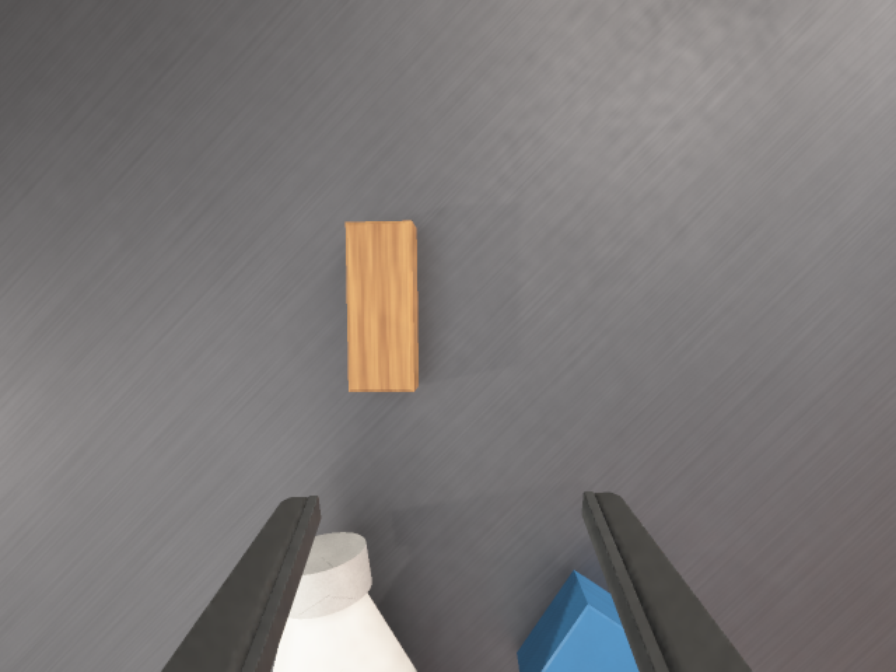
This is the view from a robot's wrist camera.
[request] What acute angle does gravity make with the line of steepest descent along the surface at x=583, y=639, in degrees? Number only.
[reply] 90
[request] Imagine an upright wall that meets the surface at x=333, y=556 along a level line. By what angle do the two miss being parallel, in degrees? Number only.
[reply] 0
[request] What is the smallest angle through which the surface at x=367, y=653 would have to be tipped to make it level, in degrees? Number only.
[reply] 56
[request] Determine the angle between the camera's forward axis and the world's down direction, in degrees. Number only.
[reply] 3
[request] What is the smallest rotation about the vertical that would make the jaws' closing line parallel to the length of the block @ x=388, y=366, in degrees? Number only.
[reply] 90
